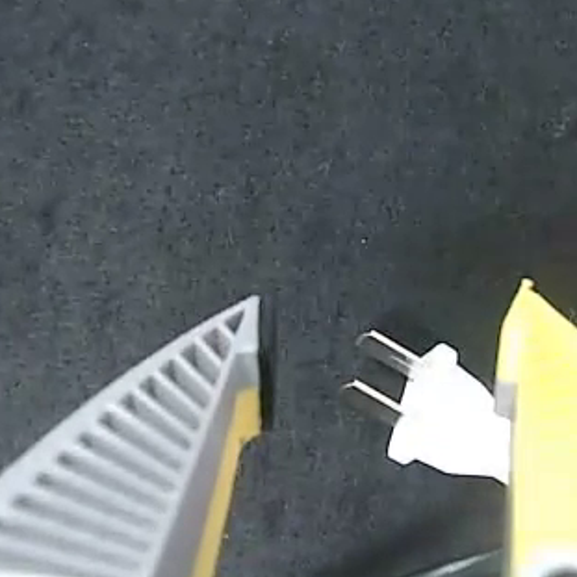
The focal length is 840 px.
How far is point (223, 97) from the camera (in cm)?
18.3
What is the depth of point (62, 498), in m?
0.09
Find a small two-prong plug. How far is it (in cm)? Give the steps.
Location: (446, 422)
Opposite edges: (420, 461), (442, 344)
Span in pixels = sqrt((442 - 420)**2 + (461 - 344)**2) = 119 px
Real span ~ 2.3 cm
Distance = focal length * real span / span in pixels = 840 * 2.3 / 119 = 16.2 cm
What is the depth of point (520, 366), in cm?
10.3
